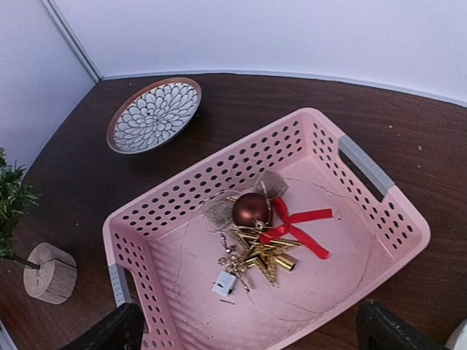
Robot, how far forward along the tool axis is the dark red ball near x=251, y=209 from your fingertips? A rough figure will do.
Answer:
20 cm
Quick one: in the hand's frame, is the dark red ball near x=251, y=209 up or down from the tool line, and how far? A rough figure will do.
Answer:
6 cm down
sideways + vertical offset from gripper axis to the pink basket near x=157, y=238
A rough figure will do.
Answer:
12 cm to the left, 12 cm down
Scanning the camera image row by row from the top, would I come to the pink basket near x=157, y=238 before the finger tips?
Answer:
yes
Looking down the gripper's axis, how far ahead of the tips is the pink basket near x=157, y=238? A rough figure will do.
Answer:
22 cm
